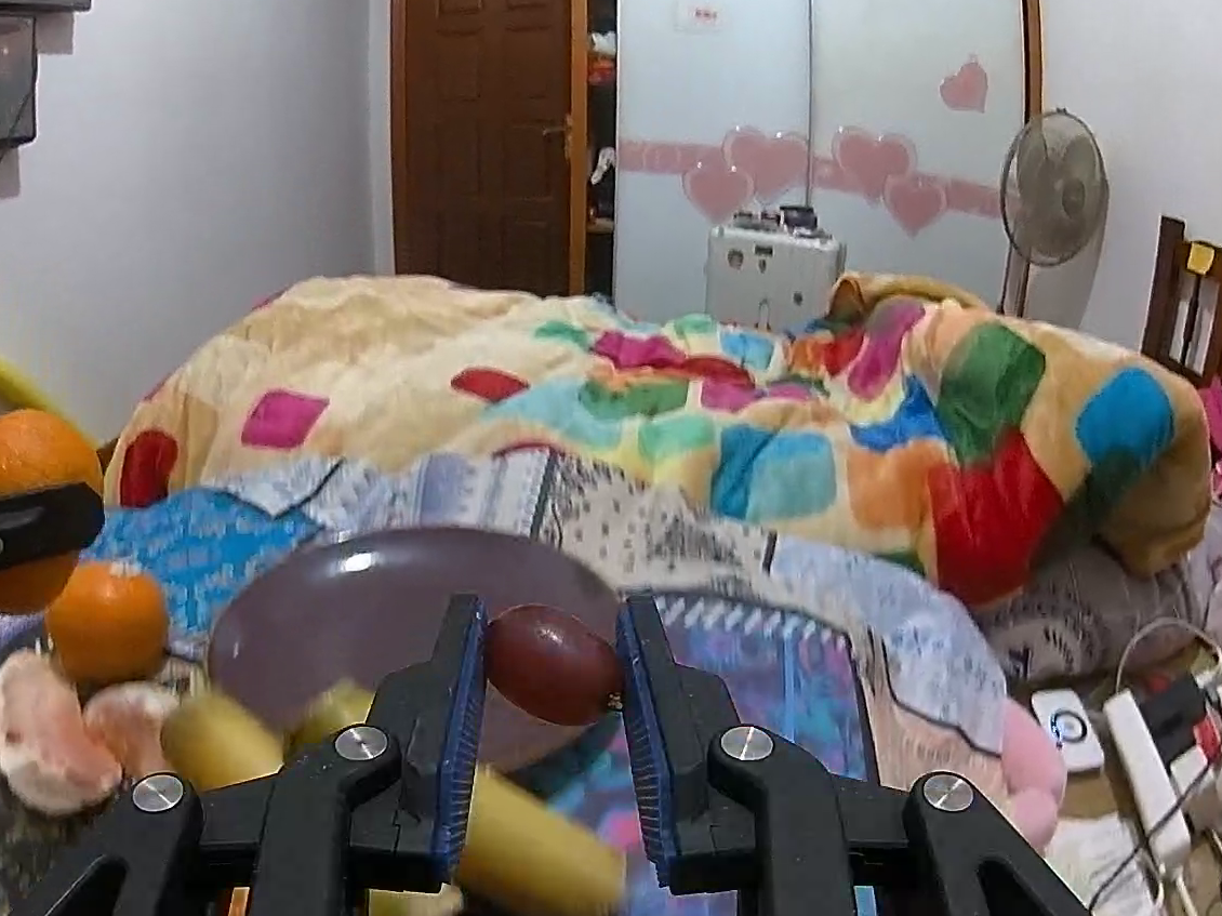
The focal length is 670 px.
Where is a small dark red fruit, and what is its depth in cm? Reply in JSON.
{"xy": [548, 664], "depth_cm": 10.8}
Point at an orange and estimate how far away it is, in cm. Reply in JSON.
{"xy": [109, 615], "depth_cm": 25.6}
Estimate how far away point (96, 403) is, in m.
1.369
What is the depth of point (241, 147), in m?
1.804
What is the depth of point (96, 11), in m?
1.066
